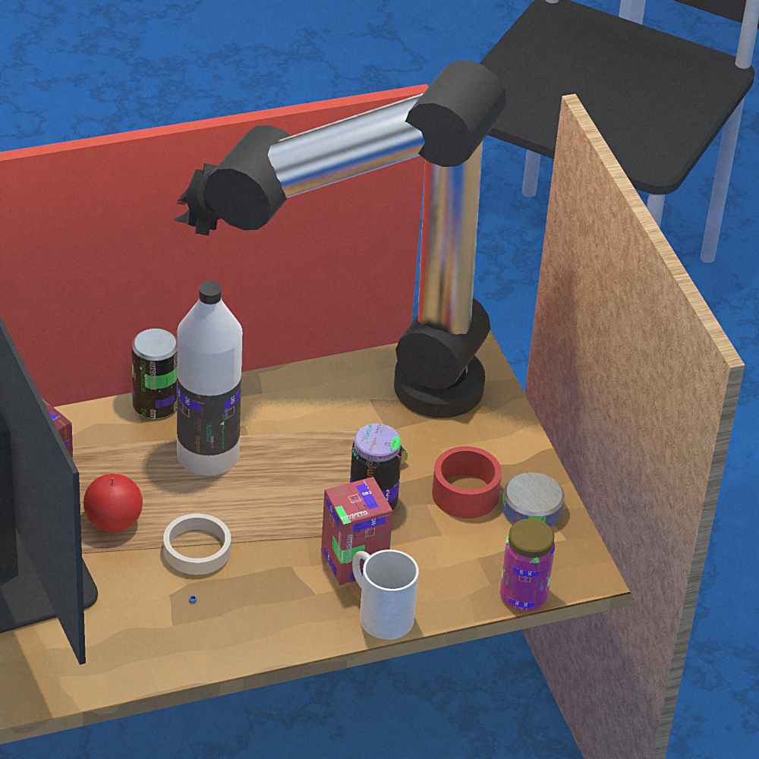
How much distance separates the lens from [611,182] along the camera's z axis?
3580 millimetres

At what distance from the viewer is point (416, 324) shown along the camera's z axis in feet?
12.254

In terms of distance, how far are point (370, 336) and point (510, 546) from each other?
0.956 m

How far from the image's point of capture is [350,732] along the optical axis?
163.60 inches

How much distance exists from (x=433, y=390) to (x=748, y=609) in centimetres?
89.0

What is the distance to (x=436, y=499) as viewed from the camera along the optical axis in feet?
12.026

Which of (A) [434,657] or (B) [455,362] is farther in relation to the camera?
(A) [434,657]

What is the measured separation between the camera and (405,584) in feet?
11.484

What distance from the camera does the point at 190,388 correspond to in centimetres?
358.0

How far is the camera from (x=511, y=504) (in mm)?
3632

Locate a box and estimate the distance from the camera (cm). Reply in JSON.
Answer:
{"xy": [354, 525], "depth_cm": 347.8}

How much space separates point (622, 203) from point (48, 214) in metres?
0.922

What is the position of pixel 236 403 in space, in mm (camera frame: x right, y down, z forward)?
(-197, 33, 3621)

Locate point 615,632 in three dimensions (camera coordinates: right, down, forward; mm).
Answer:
(350, 374, 3893)

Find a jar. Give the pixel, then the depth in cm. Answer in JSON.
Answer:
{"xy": [527, 565], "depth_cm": 346.6}

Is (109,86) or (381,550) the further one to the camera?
(109,86)

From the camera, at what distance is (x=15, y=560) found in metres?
3.498

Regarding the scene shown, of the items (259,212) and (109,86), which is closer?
(259,212)

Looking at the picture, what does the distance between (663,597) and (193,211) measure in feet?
2.809
